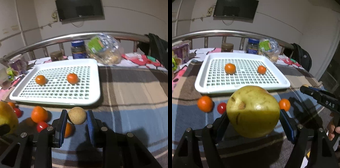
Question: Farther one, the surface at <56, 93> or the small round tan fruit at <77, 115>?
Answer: the surface at <56, 93>

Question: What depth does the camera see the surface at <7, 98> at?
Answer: 26.7 centimeters

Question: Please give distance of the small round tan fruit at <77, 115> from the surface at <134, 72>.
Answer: 33.7 centimeters

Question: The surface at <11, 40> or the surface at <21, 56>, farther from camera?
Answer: the surface at <11, 40>

